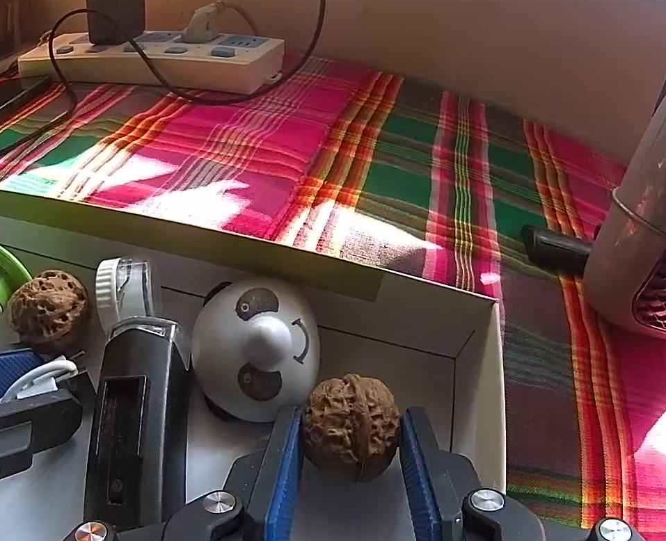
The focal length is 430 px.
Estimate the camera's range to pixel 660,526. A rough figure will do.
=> Approximately 11 cm.
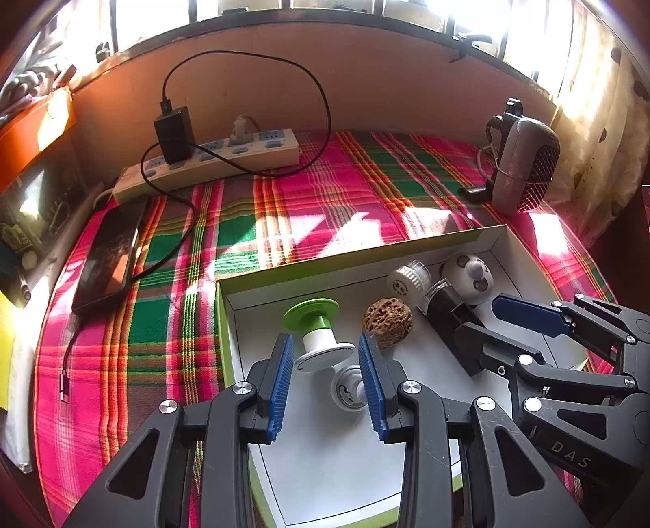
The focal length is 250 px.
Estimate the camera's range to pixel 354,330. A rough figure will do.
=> Approximately 16 cm.
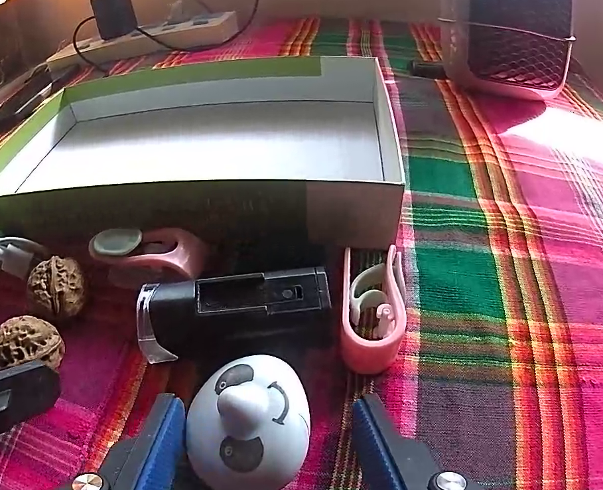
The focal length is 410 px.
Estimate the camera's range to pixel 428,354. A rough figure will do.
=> Approximately 14 cm.
